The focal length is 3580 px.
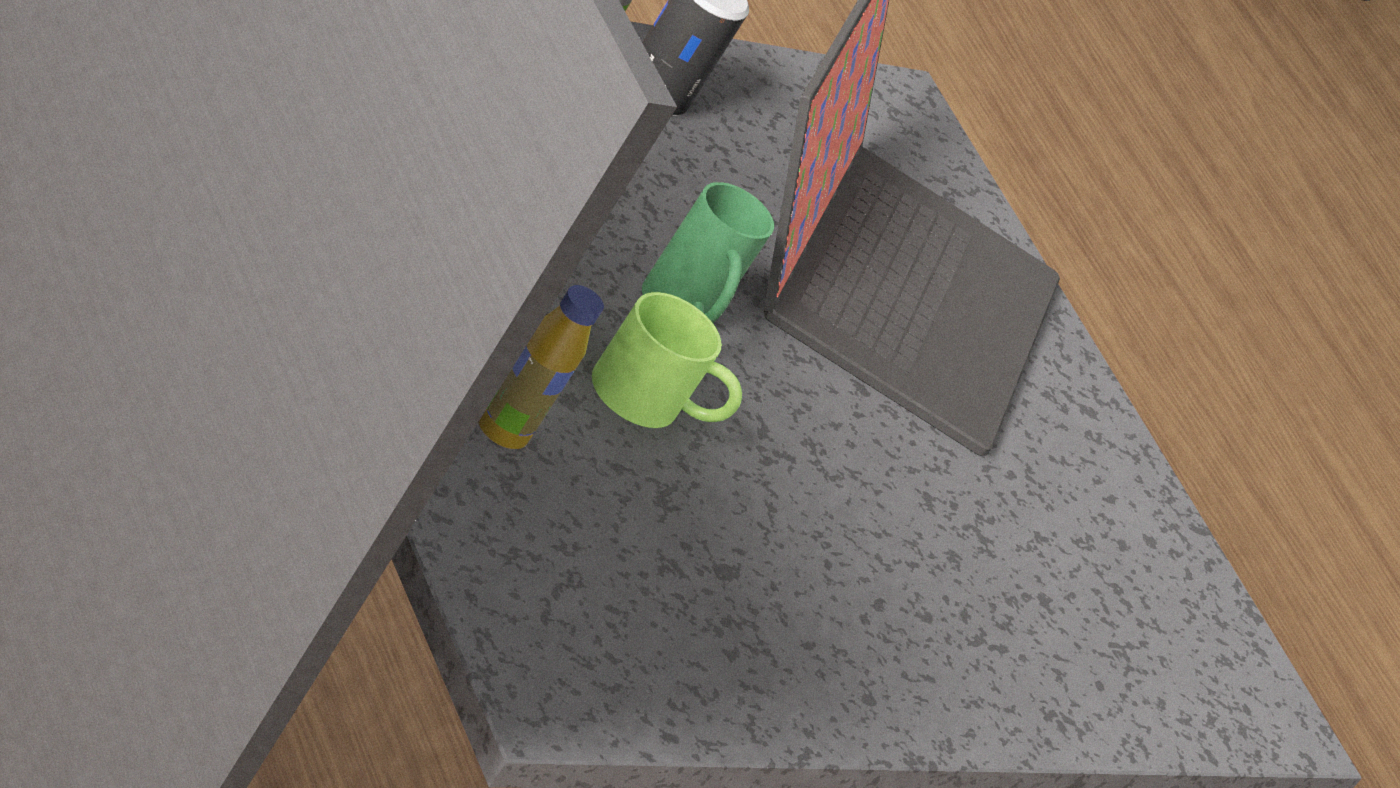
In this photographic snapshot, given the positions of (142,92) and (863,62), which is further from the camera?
(863,62)

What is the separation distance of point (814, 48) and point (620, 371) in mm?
2413

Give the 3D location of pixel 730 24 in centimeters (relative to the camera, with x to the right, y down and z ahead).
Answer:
(2.7, -32.2, 312.4)

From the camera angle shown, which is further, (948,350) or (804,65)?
(804,65)

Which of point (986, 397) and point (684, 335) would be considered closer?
point (684, 335)

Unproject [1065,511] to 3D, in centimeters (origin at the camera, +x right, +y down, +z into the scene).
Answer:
(31.0, 10.0, 303.8)

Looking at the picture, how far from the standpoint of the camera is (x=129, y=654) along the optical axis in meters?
2.45

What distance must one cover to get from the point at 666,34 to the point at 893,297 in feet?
1.00

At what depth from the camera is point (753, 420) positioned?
2.91m

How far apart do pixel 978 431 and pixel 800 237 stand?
22.4cm

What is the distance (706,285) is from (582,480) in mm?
261

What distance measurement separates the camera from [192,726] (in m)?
2.38

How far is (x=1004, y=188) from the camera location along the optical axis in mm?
5137

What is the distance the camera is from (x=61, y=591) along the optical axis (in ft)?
8.34

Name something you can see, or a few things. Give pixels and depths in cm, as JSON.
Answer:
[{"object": "bottle", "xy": [542, 370], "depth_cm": 267.4}]

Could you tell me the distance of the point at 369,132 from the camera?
2.25m

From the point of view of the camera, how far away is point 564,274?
2.09 m

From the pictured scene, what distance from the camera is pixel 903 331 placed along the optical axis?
3.09 m
